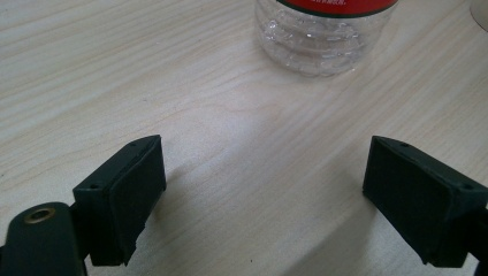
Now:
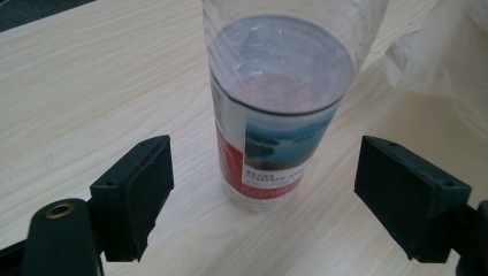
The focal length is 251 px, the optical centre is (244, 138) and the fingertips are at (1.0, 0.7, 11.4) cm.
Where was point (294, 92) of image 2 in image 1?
out of view
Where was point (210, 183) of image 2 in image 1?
[238, 45]
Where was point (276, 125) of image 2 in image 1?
out of view
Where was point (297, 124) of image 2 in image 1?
out of view
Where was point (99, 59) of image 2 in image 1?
out of view
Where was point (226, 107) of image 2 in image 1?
out of view
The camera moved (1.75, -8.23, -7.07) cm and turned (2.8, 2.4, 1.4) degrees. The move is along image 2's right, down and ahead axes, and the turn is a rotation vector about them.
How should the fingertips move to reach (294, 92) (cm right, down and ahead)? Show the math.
In image 1: out of view, so can't triangulate
Estimated depth ~ 9.8 cm
Right of the camera = (x - centre x) * depth / focal length = (294 - 244) * 9.8 / 251 = 2.0 cm
Down from the camera = (y - centre y) * depth / focal length = (92 - 138) * 9.8 / 251 = -1.8 cm
Offset = (right, down, depth) - fingertips = (2.0, -1.8, 9.8) - (1.0, 0.7, 11.4) = (1.0, -2.5, -1.6) cm
Is that point where the fingertips would close? no
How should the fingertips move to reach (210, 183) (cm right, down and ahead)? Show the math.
In image 1: (238, 45)
Lens distortion: small
With the camera's turn undone = (238, 45) rotated by (-2.8, -2.4, -1.4) degrees = (226, 59)
Shift in y = 59 - 183 = -124 px
Pixels from centre = 59 - 138 = -79 px
Depth = (focal length * move down - pixels from centre * move ahead) / shift = (251 * (-8.23) - (-79) * (-7.07)) / (-124) = (-2065.73 - 558.53) / (-124) = -2624.26 / (-124) = 21.2 cm
Right of the camera = (x - centre x) * depth / focal length = (210 - 244) * 21.2 / 251 = -2.9 cm
Down from the camera = (y - centre y) * depth / focal length = (183 - 138) * 21.2 / 251 = 3.8 cm
Offset = (right, down, depth) - fingertips = (-2.9, 3.8, 21.2) - (1.0, 0.7, 11.4) = (-3.9, 3.1, 9.8) cm
Is that point where the fingertips would close? no
